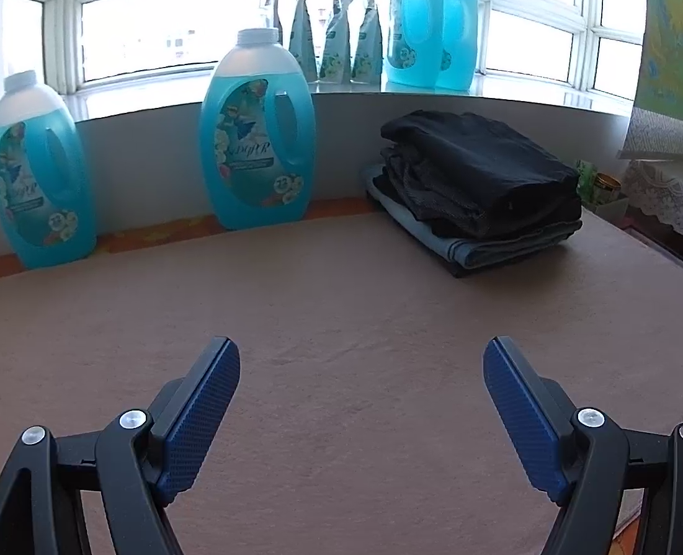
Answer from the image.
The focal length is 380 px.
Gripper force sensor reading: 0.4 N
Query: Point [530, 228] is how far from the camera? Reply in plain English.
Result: I'd say 0.457 m.
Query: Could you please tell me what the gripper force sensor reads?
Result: The gripper force sensor reads 0.4 N.
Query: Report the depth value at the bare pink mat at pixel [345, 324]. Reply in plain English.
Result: I'd estimate 0.375 m.
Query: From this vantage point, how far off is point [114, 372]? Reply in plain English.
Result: Its depth is about 0.301 m.
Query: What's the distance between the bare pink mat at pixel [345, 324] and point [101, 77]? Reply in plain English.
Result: The distance is about 1.275 m.
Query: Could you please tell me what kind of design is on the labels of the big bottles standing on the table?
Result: The labels have a floral design with pale flowers on them.
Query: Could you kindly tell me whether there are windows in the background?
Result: Yes, there are bright windows in the background.
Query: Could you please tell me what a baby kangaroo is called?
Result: A baby kangaroo is called a joey.
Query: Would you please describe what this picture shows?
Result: A gripper with two blue-padded fingers faces a brownish-pink surface with a stack of folded dark clothes and large bottles of blue liquid near some bright windows.
